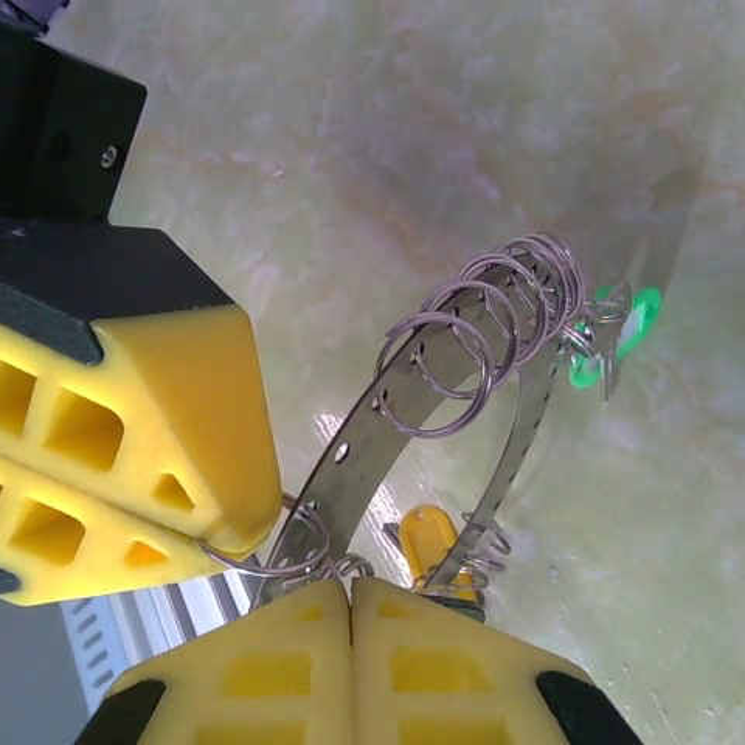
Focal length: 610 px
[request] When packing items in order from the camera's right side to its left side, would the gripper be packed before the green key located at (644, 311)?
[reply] no
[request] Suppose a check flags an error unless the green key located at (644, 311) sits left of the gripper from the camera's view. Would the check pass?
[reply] no
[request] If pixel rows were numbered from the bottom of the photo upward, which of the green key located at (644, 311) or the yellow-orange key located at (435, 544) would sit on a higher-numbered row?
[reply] the green key
